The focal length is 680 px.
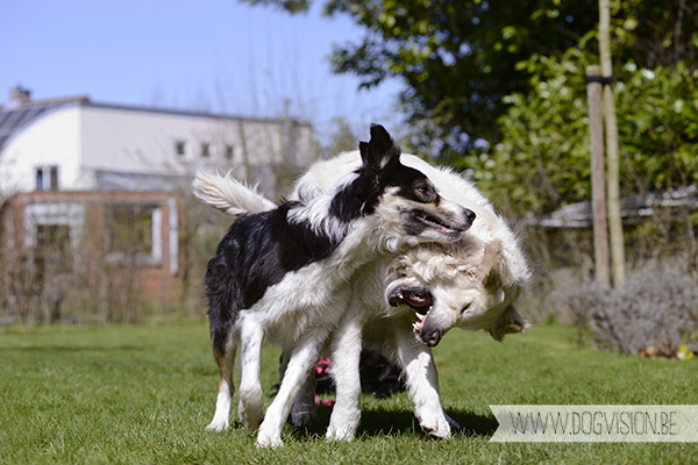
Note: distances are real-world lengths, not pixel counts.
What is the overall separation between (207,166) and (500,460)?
1564 cm

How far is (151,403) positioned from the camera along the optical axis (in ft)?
17.8

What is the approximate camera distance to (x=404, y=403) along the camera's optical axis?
18.0 feet

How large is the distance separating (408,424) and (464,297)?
47.7 inches

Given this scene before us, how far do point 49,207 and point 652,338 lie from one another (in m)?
11.8

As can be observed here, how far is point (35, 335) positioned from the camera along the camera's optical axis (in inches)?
508

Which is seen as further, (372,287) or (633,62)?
(633,62)

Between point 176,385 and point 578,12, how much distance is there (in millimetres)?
10599

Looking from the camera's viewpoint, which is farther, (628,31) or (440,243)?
(628,31)

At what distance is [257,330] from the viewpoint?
4.16 meters

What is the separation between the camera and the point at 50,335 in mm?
12977

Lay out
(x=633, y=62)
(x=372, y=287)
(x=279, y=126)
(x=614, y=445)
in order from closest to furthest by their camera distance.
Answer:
(x=614, y=445), (x=372, y=287), (x=633, y=62), (x=279, y=126)

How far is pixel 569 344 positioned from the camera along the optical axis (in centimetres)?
914

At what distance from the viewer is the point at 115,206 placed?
591 inches

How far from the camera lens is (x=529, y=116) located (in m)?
12.0

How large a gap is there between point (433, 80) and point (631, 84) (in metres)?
5.01

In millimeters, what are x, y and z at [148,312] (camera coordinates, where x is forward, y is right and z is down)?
(15023, -4448, 1766)

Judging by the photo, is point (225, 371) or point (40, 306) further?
point (40, 306)

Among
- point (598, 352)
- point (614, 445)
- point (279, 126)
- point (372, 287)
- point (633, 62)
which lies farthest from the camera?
point (279, 126)

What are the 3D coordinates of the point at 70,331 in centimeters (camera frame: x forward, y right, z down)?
(1370, -563, 201)

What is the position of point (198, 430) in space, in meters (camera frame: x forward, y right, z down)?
(4.37, -0.97, 1.28)

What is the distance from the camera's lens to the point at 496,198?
40.8 feet

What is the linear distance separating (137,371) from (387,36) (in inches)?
343
